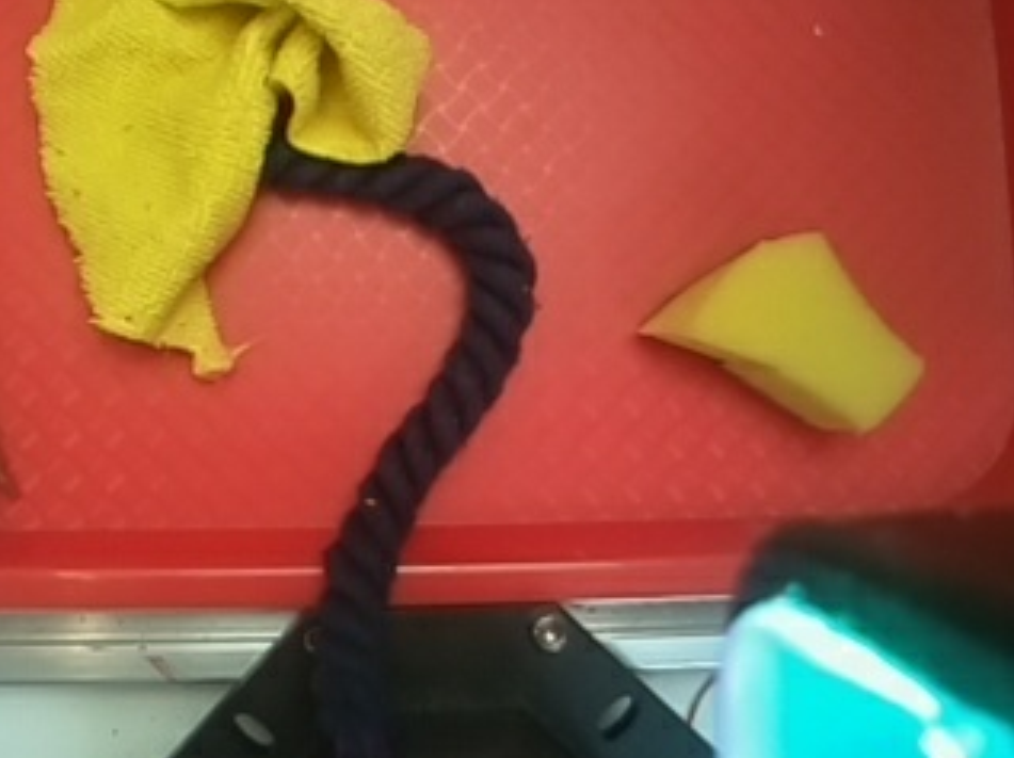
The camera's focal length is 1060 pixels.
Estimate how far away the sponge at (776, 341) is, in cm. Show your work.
Physical span ≈ 5.6 cm
Endpoints: (717, 269), (850, 433)
Apparent span = √((850 - 717)² + (433 - 269)²) = 211 px
Distance = focal length × physical span / apparent span = 1060 × 5.6 / 211 = 28.1 cm
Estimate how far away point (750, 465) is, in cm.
28.4
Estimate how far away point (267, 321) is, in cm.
28.3
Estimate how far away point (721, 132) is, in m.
0.29
